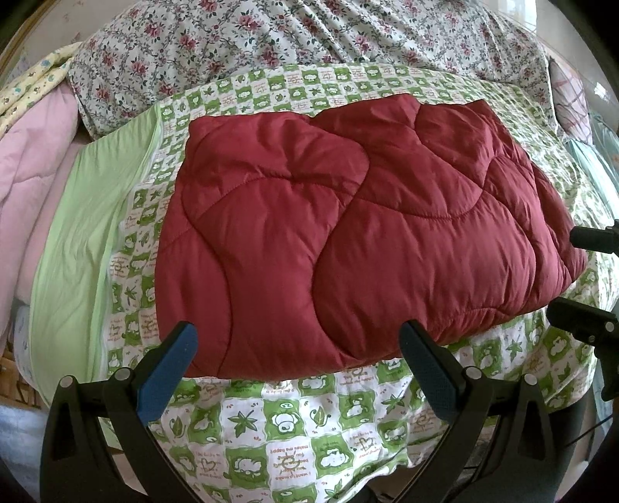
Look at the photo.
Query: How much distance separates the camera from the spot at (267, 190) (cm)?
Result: 19.6 centimetres.
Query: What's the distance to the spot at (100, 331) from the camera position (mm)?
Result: 239 millimetres.
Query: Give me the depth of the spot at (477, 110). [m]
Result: 0.230 metres.
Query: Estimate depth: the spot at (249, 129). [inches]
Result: 9.3 inches.
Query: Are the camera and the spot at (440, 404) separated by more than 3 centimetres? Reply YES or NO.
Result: YES.
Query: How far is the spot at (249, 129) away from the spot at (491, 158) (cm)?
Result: 26.9 centimetres.
